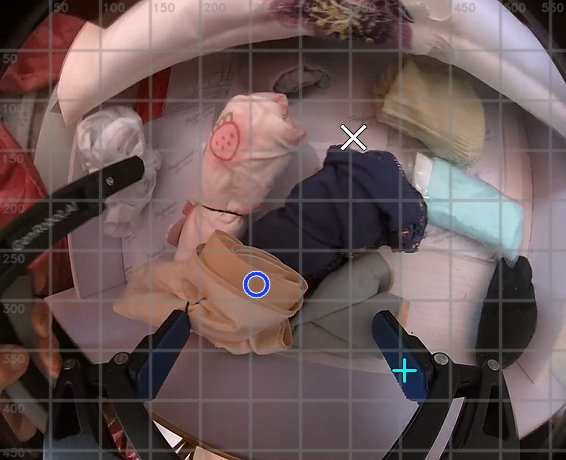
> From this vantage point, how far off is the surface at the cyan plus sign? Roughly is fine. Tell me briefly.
Depth: 8 cm.
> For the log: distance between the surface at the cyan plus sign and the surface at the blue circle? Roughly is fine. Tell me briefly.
Roughly 9 cm in a straight line.
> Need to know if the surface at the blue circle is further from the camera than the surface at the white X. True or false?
false
